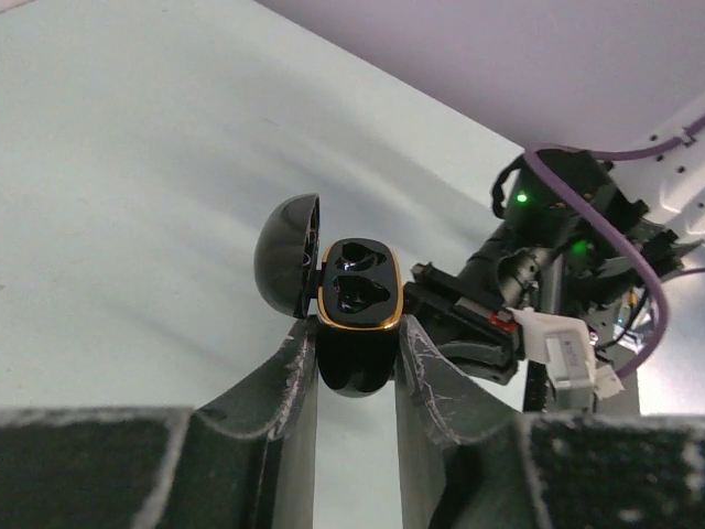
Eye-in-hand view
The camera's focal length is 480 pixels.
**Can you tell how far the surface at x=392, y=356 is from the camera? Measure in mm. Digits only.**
106

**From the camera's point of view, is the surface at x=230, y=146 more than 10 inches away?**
Yes

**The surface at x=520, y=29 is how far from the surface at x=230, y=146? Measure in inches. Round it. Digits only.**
19

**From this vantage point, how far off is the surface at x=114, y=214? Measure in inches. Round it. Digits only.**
18

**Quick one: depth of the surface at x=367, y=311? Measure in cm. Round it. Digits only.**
12

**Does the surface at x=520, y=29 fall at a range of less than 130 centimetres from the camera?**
Yes

